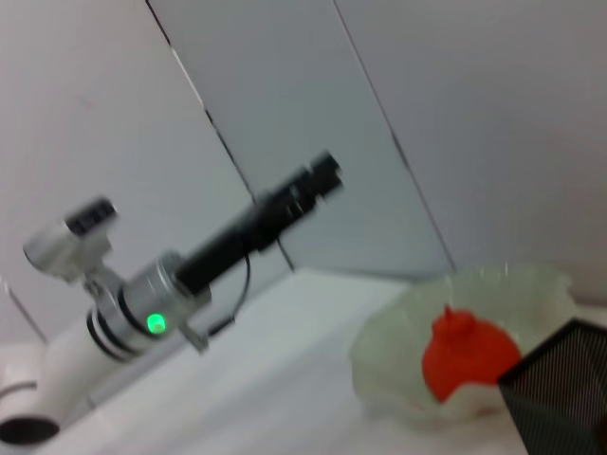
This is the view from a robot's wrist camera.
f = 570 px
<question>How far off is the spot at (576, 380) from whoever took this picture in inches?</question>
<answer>About 14.4 in</answer>
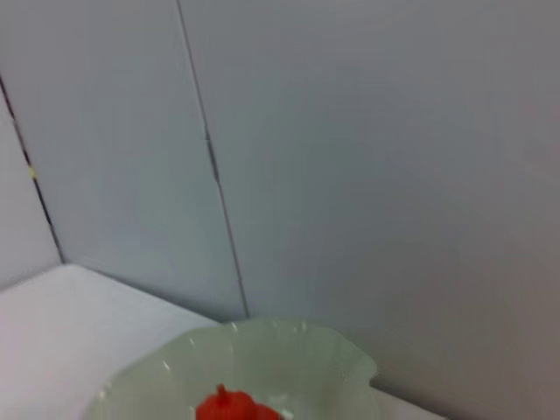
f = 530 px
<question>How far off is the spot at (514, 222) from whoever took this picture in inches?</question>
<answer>About 12.8 in</answer>
